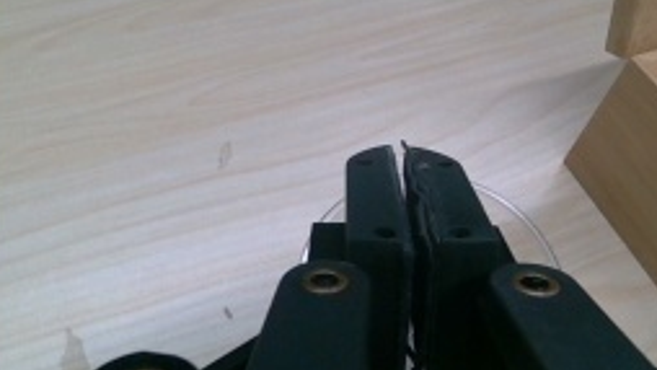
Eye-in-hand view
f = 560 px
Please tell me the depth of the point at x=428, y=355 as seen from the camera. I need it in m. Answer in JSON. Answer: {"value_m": 0.083}
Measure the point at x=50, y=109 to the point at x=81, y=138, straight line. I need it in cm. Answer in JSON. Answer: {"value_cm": 2.7}
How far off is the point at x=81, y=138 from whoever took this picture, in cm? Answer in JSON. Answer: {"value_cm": 28.8}
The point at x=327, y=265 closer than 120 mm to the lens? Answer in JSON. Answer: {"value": true}
